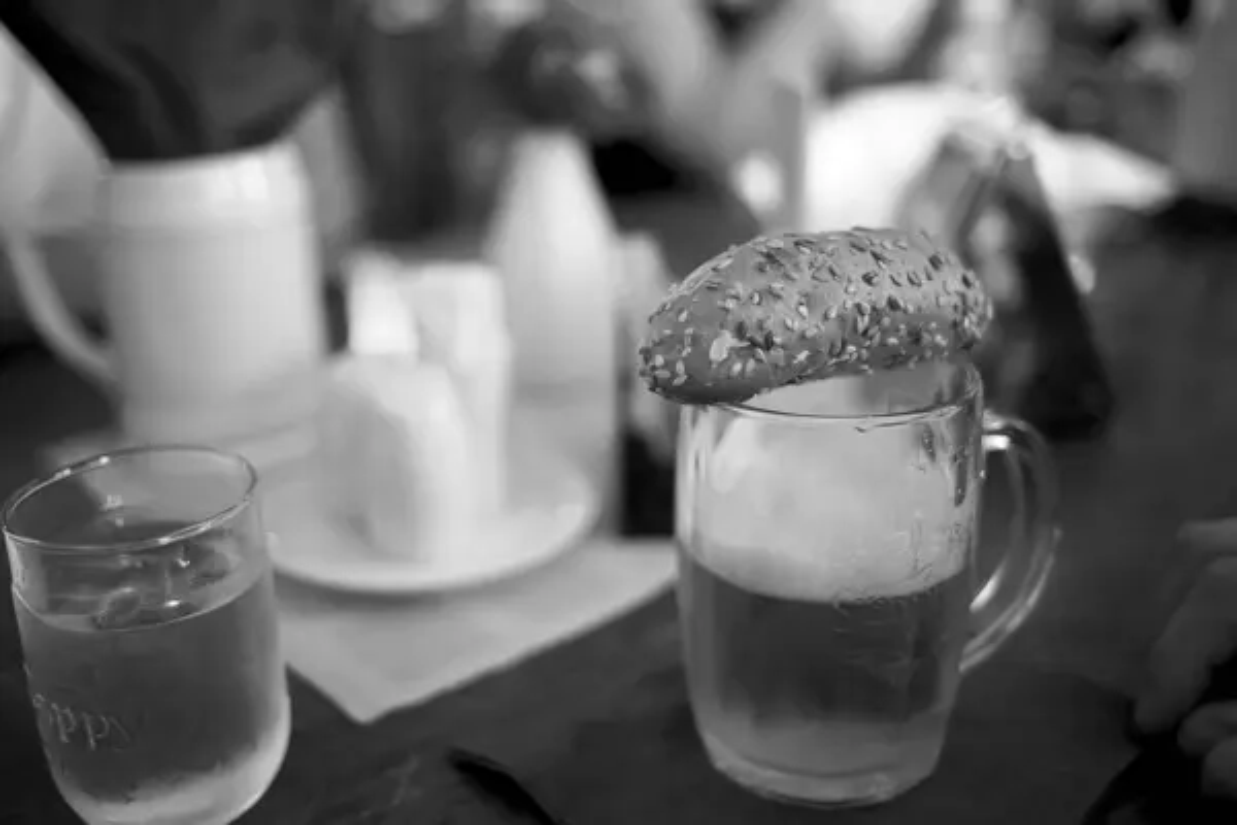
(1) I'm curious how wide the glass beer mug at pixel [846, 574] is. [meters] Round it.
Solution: 0.11 m
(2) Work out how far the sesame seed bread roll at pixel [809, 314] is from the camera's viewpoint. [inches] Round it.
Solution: 21 in
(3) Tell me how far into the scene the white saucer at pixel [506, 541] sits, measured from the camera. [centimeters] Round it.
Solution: 71 cm
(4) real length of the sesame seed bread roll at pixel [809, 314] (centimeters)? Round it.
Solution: 10 cm
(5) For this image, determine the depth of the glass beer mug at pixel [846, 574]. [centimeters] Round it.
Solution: 55 cm
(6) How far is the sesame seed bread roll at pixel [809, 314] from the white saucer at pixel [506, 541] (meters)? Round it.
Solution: 0.22 m
